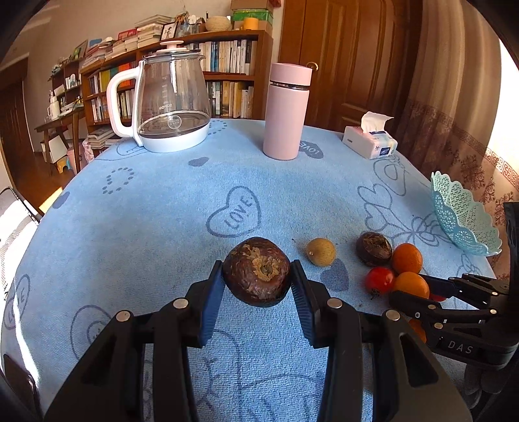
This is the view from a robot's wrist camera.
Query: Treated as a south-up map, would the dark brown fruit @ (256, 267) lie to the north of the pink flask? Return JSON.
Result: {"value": "yes"}
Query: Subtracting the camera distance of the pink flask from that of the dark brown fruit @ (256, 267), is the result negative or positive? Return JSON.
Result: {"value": "negative"}
